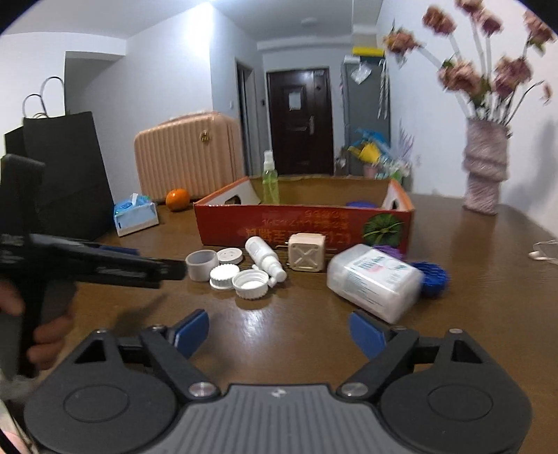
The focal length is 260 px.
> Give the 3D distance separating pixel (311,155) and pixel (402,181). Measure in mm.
Roughly 2975 mm
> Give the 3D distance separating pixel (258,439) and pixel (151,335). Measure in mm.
Roughly 58 mm
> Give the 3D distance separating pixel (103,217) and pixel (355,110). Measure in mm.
Roughly 2922 mm
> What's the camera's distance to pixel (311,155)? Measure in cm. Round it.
Roughly 462 cm
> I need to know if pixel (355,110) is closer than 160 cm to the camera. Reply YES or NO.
NO
